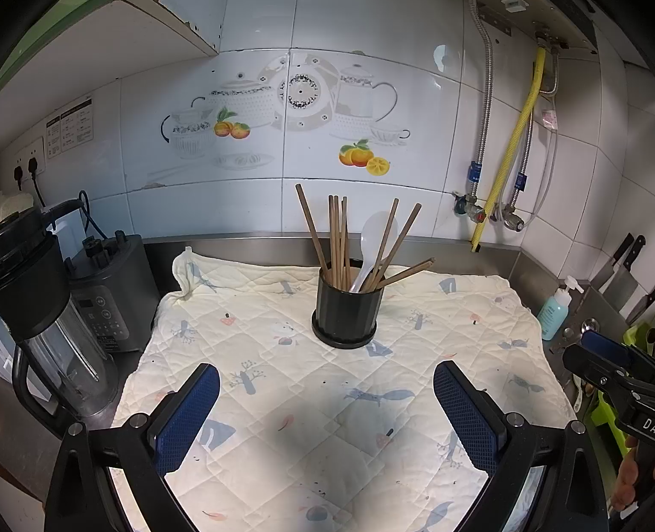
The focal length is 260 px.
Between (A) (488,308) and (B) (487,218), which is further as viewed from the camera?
(B) (487,218)

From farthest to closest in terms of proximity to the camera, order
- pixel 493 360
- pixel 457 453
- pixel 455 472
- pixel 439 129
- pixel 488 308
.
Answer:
pixel 488 308, pixel 439 129, pixel 493 360, pixel 457 453, pixel 455 472

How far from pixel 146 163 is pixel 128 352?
353 millimetres

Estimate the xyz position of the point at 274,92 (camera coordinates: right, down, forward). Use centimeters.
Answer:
(-8.9, -30.2, 37.4)

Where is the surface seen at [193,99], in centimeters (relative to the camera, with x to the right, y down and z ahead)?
(-23.4, -30.0, 35.1)

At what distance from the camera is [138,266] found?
0.367m

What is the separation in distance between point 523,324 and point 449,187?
0.347m

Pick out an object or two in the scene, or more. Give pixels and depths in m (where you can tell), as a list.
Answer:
- quilted cloth mat [281,417]: 0.295 m
- white spoon [377,243]: 0.433 m
- black ribbed utensil holder [345,316]: 0.383 m
- blender jug [39,315]

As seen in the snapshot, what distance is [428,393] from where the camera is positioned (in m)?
0.341

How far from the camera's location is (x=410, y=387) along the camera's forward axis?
1.147ft

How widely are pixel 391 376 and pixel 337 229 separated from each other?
0.256m

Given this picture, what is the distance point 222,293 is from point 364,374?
31.8cm

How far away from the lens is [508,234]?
23.30 inches

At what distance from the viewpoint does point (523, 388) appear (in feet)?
1.094

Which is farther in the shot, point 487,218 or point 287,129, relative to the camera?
point 487,218

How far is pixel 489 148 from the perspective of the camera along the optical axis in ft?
1.519

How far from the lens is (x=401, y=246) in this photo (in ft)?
1.762

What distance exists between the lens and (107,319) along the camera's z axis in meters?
0.297
